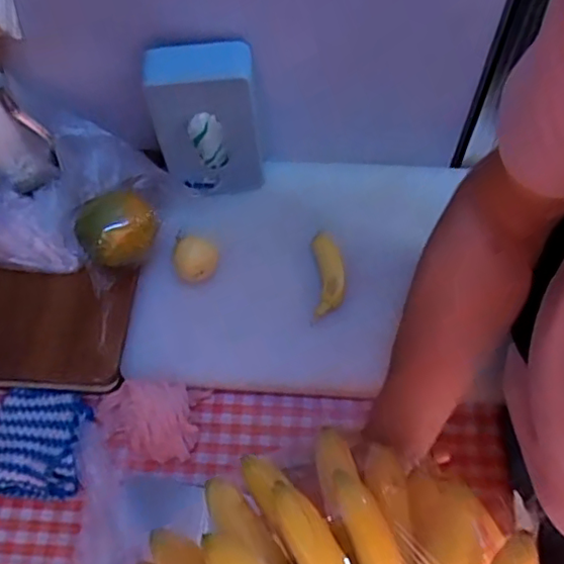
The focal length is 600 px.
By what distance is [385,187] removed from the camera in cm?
76.8

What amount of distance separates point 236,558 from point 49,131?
1.758 ft

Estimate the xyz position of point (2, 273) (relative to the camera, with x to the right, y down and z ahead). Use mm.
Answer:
(-338, -10, 731)

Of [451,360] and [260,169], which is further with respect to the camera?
[260,169]

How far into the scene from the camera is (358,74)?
0.744 metres

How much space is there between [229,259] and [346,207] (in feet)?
0.527

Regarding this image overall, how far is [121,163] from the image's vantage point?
0.683 m

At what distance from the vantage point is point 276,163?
30.35 inches

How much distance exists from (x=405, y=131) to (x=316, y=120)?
4.46 inches

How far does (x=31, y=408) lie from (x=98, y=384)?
0.078 meters

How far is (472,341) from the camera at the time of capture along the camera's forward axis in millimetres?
469

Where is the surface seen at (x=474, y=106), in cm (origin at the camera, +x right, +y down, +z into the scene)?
(22.5, -20.5, 70.5)

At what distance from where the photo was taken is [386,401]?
455mm

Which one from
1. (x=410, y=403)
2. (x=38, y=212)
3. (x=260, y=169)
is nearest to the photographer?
(x=410, y=403)

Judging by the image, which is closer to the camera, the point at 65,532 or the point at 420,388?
the point at 420,388

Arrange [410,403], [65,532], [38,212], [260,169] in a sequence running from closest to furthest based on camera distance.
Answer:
[410,403]
[65,532]
[38,212]
[260,169]

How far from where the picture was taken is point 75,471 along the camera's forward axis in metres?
0.629

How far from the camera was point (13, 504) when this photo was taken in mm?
630

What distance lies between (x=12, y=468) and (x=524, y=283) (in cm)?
52.9

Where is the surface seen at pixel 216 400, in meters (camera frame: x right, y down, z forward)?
(-0.072, 0.131, 0.668)

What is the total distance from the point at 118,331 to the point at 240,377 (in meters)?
0.146

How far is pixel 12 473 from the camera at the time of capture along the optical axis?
62.3cm

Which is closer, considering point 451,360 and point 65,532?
point 451,360
